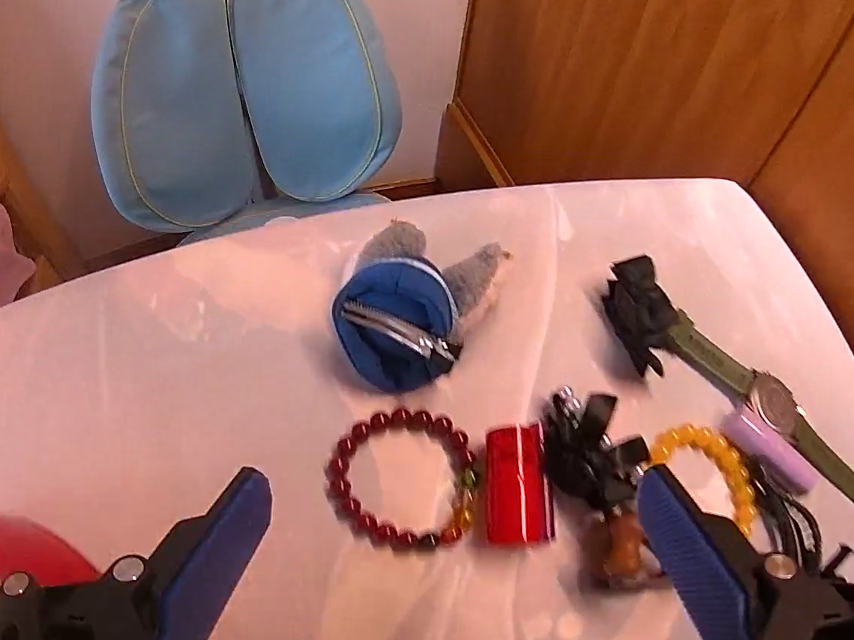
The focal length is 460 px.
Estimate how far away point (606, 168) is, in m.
0.592
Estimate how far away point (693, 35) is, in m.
0.363
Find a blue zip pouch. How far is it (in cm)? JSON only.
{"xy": [397, 330], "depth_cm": 20.2}
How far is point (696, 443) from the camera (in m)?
0.230
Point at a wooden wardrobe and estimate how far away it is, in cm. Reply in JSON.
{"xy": [720, 19], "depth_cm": 32.1}
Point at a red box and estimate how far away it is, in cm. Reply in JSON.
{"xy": [517, 487], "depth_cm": 19.0}
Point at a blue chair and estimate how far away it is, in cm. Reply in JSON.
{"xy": [240, 94], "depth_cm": 51.6}
